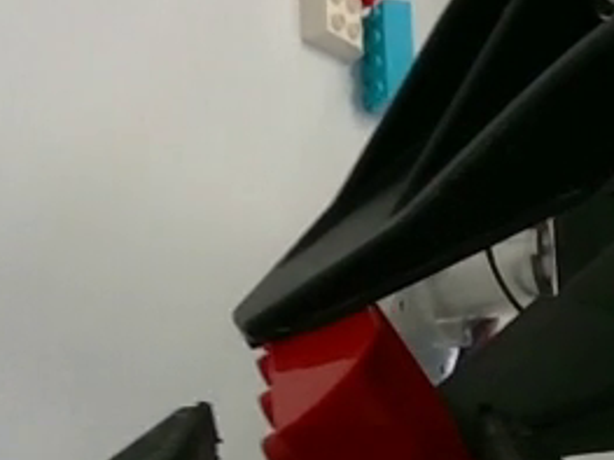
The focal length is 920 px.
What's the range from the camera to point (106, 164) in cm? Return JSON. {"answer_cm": 39.8}
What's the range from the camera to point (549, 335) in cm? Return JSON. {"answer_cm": 16.3}
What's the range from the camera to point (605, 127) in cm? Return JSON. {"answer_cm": 11.5}
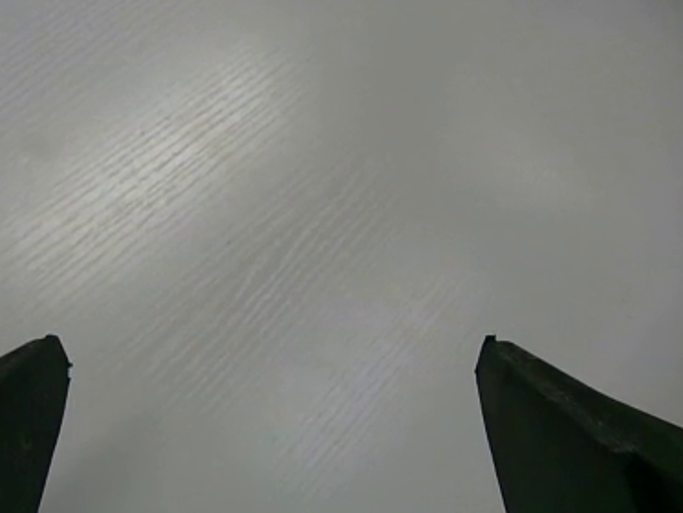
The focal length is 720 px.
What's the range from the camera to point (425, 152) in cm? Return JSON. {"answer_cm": 38.4}
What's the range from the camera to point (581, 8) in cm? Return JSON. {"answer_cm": 46.1}
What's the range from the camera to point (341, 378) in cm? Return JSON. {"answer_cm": 34.3}
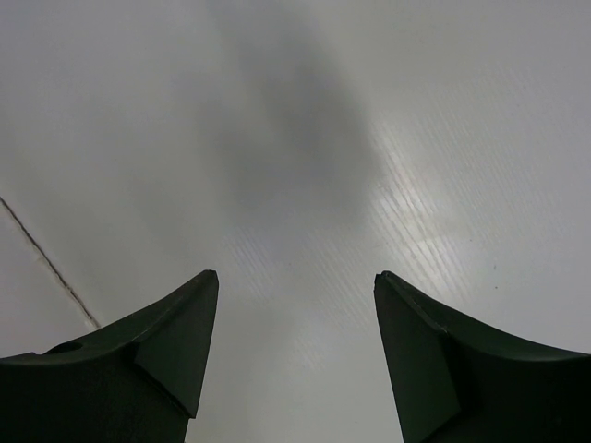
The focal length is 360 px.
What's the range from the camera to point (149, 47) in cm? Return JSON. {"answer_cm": 28.3}
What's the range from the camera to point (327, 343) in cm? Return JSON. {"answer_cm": 32.4}
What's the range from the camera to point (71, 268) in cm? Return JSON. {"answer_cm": 33.6}
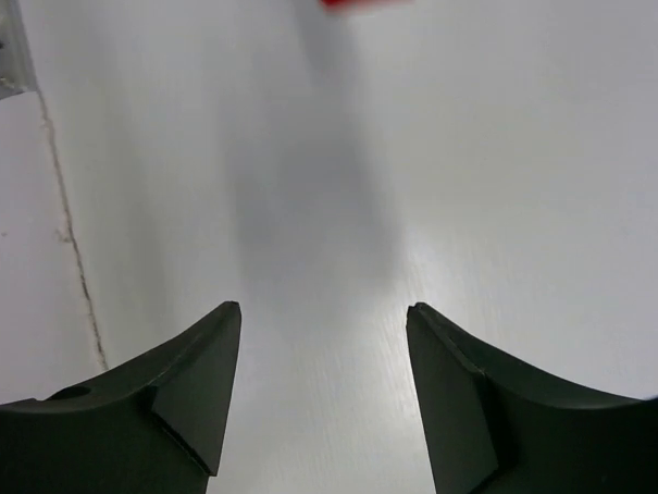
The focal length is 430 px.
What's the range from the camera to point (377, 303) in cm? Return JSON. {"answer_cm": 34.1}
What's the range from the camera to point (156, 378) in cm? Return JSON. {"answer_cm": 8.4}
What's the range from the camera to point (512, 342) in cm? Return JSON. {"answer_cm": 33.4}
